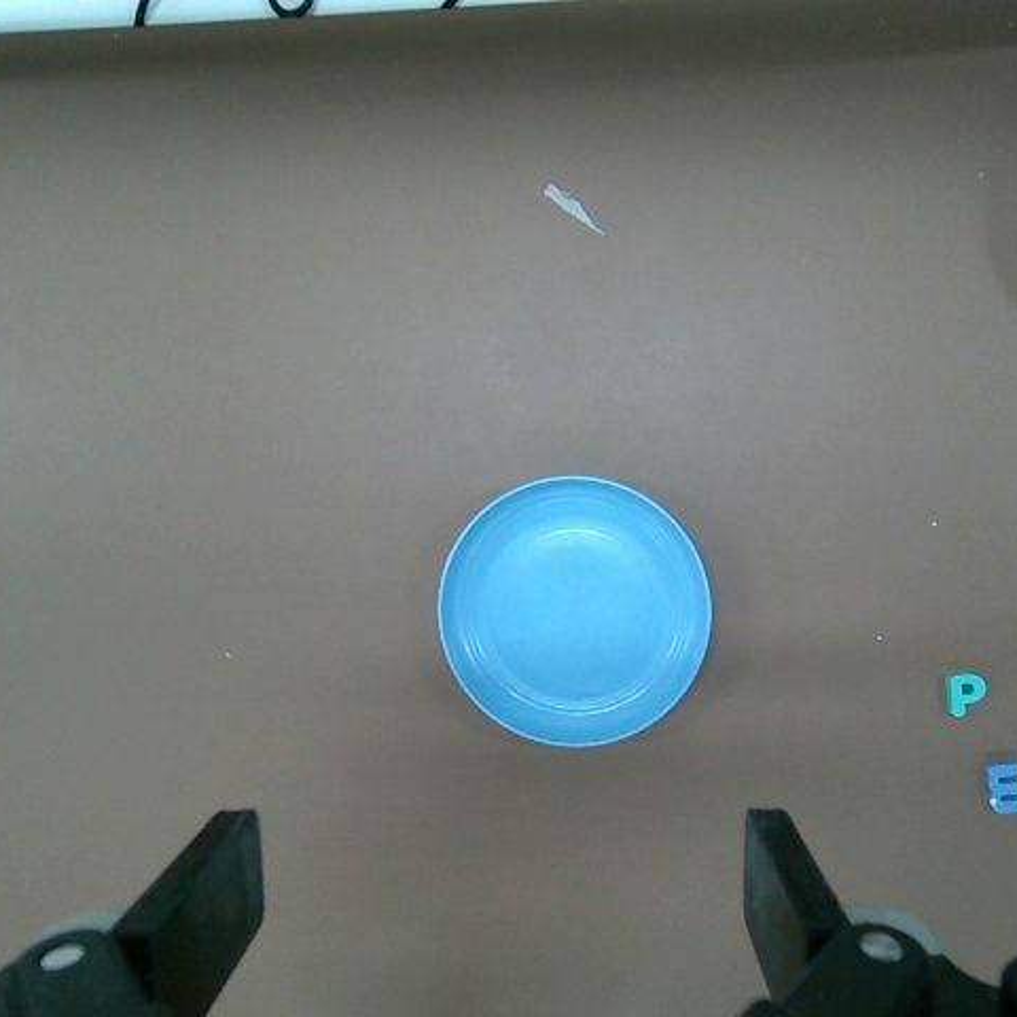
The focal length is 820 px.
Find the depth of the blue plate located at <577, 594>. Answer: Looks like 61.0 cm.
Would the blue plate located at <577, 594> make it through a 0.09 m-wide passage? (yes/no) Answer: No
